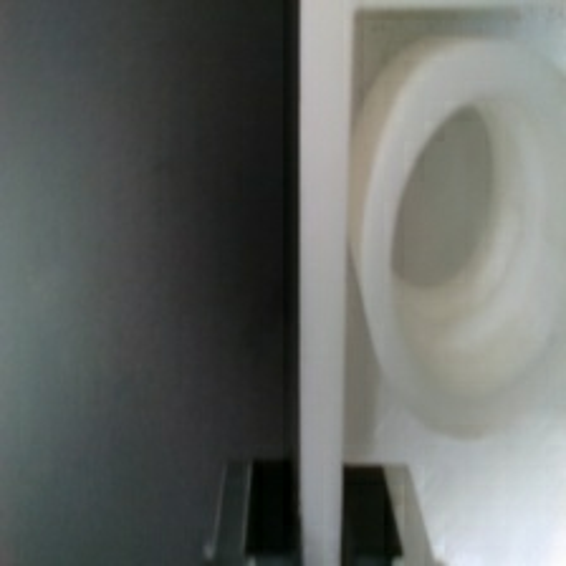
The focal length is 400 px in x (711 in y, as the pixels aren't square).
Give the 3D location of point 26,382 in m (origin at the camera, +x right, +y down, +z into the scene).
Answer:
(-0.067, 0.015, 0.103)

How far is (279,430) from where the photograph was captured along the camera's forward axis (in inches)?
4.00

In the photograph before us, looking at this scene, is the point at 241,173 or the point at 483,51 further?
the point at 241,173

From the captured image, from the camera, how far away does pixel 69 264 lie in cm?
9.7

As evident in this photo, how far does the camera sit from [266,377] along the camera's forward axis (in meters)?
0.099

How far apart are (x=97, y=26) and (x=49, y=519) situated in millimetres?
76

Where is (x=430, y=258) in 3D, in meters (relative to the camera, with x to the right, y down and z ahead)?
(0.028, -0.002, 0.078)

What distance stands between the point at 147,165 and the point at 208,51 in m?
0.020

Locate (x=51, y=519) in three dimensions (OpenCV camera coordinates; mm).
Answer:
(-65, 37, 110)

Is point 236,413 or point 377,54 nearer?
point 377,54

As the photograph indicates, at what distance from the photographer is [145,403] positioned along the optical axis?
0.335 feet

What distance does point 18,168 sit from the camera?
9.3 centimetres

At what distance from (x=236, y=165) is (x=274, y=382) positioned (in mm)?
32

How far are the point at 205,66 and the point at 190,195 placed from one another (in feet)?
0.055

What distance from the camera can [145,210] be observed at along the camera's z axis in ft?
0.306

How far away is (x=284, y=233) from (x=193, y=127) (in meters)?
0.024

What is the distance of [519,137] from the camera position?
6.9 cm

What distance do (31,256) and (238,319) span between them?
0.166ft

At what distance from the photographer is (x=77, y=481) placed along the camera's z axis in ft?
0.352

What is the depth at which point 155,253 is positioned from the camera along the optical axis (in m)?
0.095

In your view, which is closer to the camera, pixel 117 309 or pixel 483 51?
pixel 483 51
